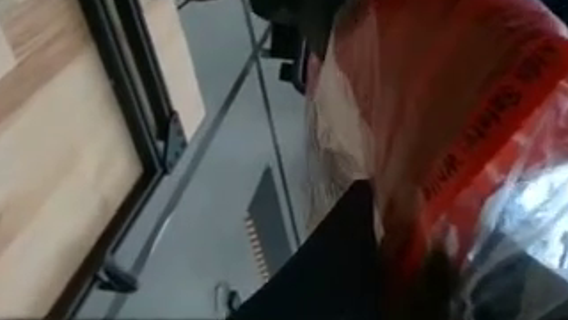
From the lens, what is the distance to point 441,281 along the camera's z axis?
0.08 metres

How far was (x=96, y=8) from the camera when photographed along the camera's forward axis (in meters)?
0.60

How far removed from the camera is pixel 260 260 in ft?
12.49

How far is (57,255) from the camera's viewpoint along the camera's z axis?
23.65 inches

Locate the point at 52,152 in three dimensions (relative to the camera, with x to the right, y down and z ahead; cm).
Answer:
(-22.4, -0.9, 58.0)

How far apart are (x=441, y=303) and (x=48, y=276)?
58.0 centimetres

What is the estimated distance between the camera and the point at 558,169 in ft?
0.24

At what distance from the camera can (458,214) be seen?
0.07 metres

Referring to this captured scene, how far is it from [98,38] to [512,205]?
2.005 ft

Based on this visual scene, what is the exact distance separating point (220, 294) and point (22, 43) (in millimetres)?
2855

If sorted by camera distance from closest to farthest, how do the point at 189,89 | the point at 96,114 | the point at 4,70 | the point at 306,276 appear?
the point at 306,276, the point at 4,70, the point at 96,114, the point at 189,89

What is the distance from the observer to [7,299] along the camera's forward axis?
543 millimetres

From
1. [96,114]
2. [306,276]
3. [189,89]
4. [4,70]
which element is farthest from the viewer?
[189,89]

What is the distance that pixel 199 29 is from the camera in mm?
2778

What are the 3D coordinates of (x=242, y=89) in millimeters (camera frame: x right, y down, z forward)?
(-234, -411, 3337)

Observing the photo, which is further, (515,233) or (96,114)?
(96,114)

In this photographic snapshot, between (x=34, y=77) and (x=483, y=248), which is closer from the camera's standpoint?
(x=483, y=248)

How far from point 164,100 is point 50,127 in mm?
185

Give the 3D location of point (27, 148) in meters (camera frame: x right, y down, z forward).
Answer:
(-0.234, -0.012, 0.546)

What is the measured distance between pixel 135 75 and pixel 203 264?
2.42 meters

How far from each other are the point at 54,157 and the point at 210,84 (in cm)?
238.7

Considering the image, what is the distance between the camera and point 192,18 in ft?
8.82
